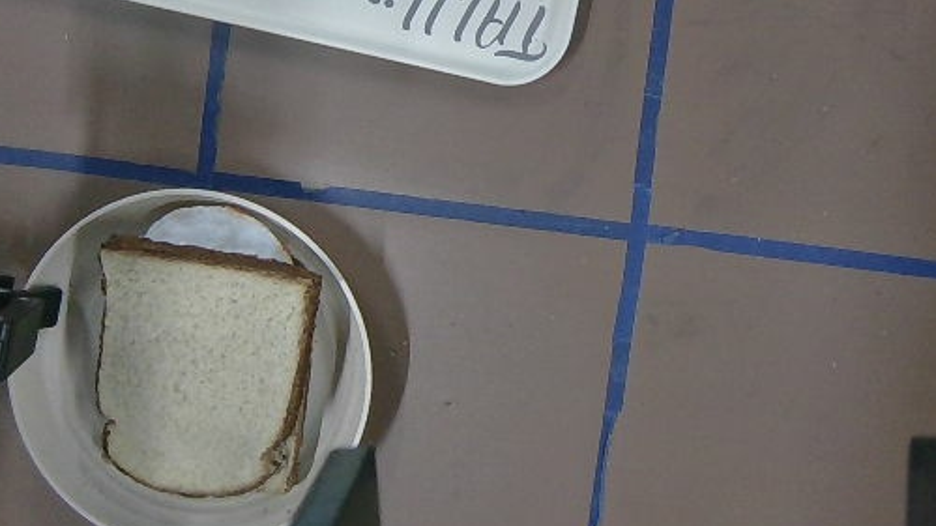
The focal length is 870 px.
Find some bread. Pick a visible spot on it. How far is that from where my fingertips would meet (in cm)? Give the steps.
Where the fingertips would meet: at (636, 461), depth ≈ 16.0 cm
Bread: at (204, 339), depth ≈ 44.8 cm
Forward = object depth - fingertip depth = 44.8 - 16.0 = 28.8 cm
Right of the fingertips ≈ -20.1 cm
Down from the fingertips ≈ 4.1 cm
Straight-line distance = sqrt(forward^2 + right^2 + down^2) = sqrt(28.8^2 + (-20.1)^2 + 4.1^2) = 35.4 cm
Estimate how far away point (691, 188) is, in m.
0.483
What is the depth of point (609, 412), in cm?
48.9
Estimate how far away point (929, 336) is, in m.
0.483
